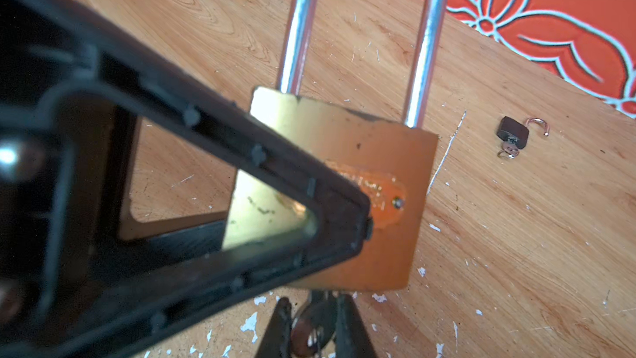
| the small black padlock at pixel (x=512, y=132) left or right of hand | Right. |
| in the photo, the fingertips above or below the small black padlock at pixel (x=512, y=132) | Below. |
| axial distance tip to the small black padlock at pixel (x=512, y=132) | 9.9 in. |
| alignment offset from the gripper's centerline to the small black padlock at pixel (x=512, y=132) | Right by 9.4 in, down by 2.3 in. |
